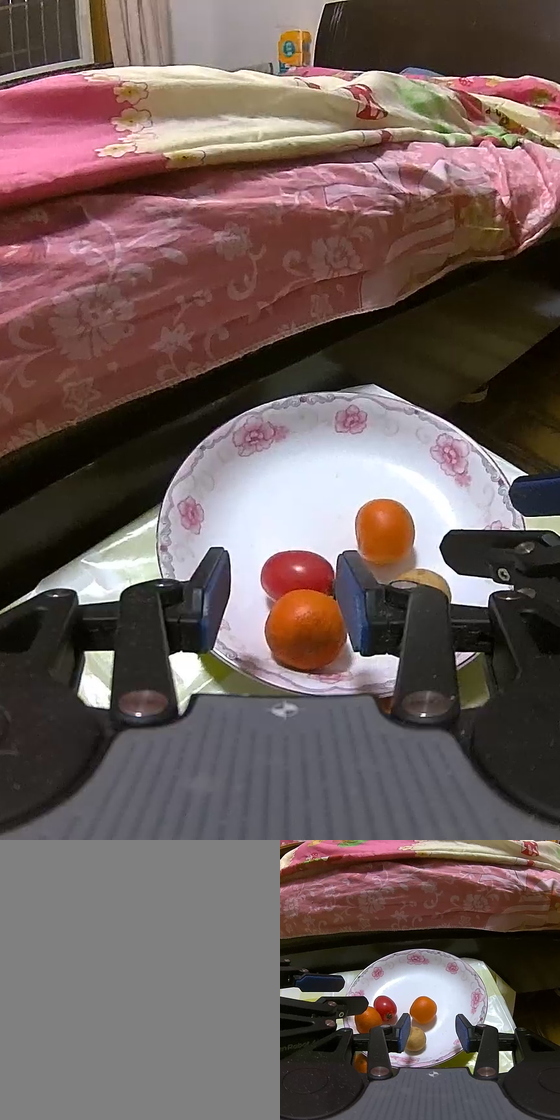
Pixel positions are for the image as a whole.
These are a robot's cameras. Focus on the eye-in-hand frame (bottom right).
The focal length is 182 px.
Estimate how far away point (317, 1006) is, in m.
0.105
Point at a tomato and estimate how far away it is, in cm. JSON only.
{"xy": [385, 1008], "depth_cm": 21.2}
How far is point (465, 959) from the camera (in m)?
0.308
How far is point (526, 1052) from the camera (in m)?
0.063
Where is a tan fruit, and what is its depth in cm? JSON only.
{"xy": [416, 1039], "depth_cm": 18.6}
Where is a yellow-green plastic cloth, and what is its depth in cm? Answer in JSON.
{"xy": [497, 994], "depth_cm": 25.4}
